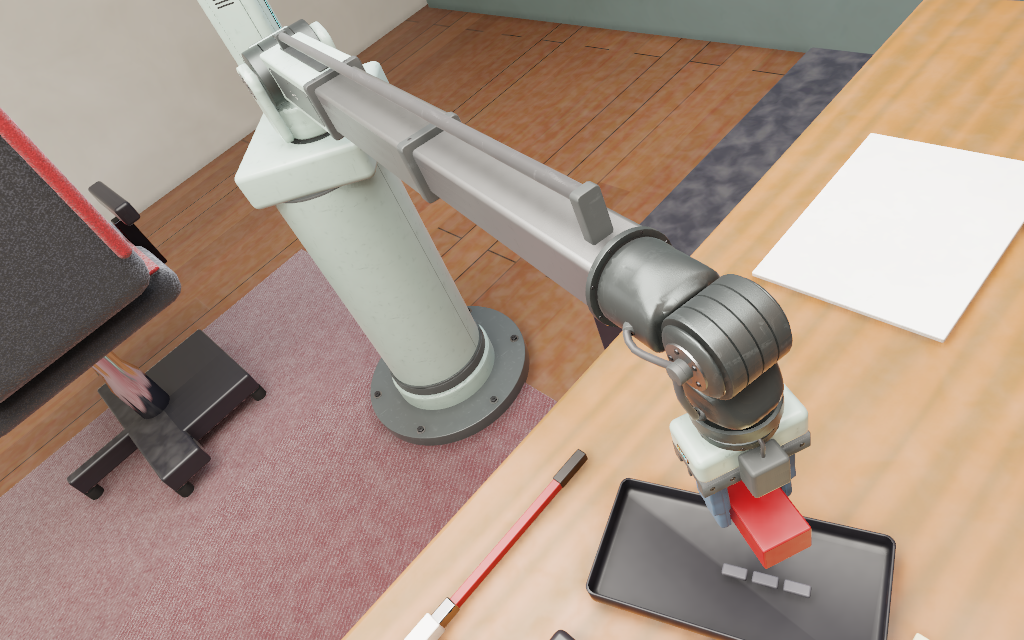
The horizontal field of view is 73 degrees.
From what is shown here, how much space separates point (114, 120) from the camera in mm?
3210

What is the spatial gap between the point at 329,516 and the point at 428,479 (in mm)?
284

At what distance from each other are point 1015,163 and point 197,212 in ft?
10.361

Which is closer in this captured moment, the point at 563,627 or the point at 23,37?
the point at 563,627

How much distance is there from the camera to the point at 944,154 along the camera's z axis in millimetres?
1010

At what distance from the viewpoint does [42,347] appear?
1600 millimetres

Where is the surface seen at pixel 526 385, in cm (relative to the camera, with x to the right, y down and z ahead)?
(4.0, 18.2, 193.6)

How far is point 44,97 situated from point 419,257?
7.841ft

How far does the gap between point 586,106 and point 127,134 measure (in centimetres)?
214.9

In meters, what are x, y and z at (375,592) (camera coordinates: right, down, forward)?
(-0.324, 0.647, 1.657)

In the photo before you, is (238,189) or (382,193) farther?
(238,189)

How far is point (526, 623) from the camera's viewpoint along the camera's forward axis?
2.472ft

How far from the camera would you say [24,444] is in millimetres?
2476

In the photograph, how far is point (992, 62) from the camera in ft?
3.682

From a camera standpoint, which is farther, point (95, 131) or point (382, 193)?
point (95, 131)

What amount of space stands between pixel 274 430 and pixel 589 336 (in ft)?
3.268

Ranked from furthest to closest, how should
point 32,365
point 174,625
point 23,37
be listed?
point 23,37 → point 174,625 → point 32,365

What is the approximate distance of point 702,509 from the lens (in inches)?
30.49

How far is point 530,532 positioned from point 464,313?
1.068 meters

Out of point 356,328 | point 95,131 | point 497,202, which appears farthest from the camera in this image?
point 95,131

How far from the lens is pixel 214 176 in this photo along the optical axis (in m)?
3.448

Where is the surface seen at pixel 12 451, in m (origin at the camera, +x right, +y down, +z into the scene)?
(-1.769, 0.466, 2.471)

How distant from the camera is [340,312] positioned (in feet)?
7.901
